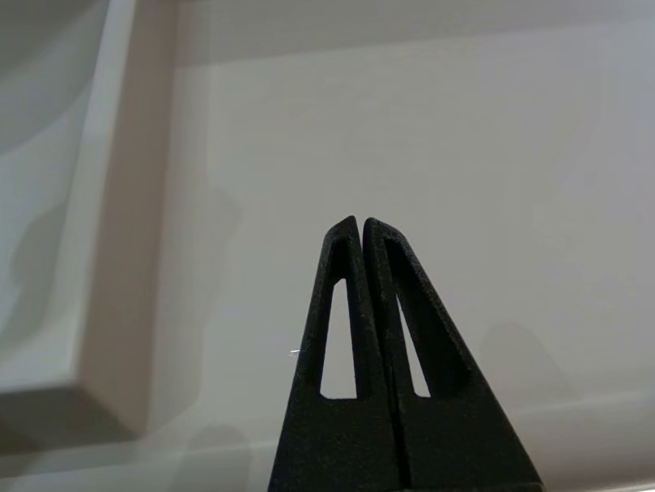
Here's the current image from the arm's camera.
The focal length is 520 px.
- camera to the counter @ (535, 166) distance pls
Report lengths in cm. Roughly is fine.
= 27
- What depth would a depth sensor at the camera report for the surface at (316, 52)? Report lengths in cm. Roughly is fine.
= 34
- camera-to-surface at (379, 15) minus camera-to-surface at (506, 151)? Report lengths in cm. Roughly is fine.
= 7
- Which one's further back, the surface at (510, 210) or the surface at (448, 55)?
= surface at (448, 55)
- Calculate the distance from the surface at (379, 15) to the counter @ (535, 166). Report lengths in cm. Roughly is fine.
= 16
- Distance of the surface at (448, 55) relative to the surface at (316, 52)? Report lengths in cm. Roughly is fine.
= 8
